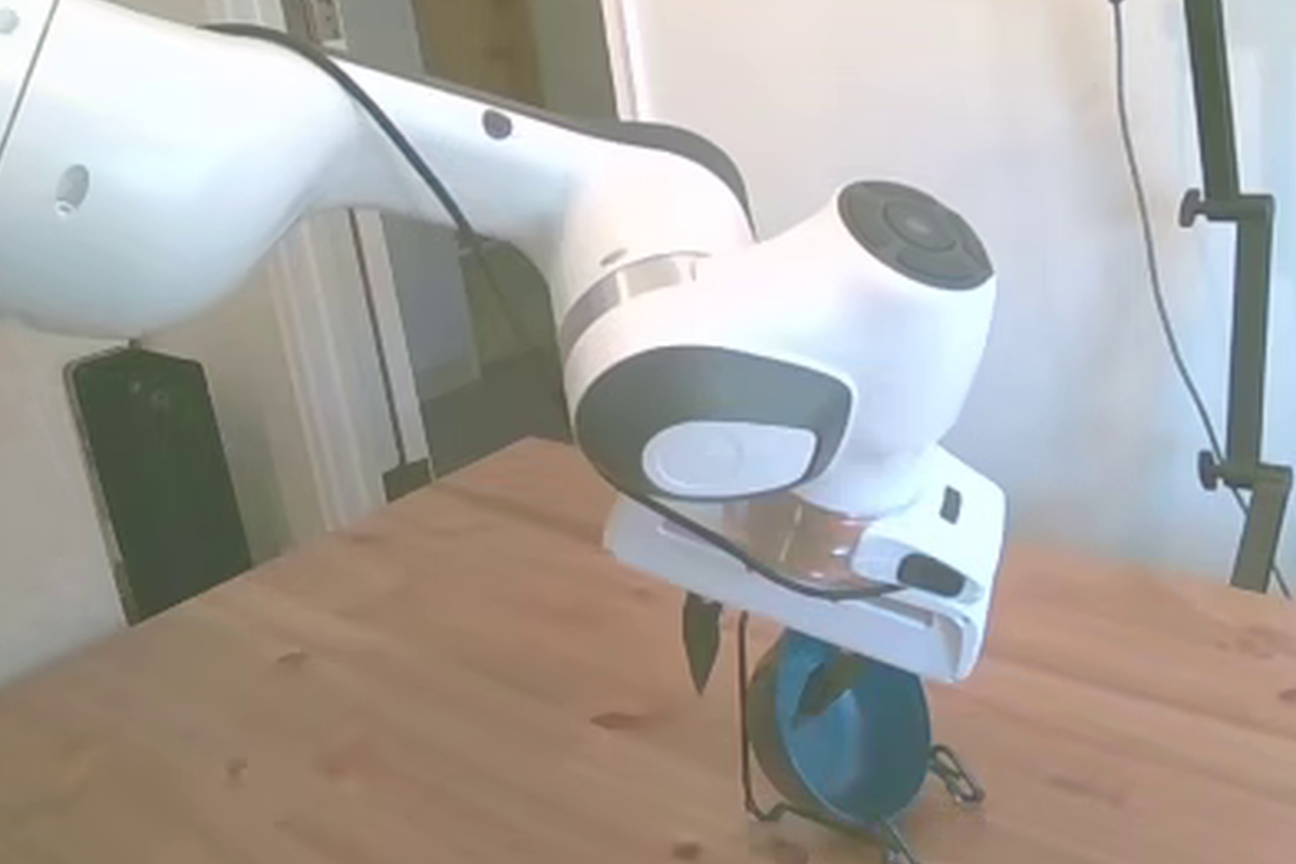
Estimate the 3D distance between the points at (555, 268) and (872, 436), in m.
0.155
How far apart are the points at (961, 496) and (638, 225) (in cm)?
20.7
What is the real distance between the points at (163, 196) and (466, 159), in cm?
16.1
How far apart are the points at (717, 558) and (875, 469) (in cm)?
12.9
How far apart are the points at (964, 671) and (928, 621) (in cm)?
3.3
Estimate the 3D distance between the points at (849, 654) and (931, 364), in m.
0.224
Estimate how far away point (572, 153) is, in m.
0.565
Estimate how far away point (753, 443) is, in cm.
50.4
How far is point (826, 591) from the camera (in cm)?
63.9
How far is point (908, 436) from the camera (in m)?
0.540
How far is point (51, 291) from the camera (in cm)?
39.4
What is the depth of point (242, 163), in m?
0.415
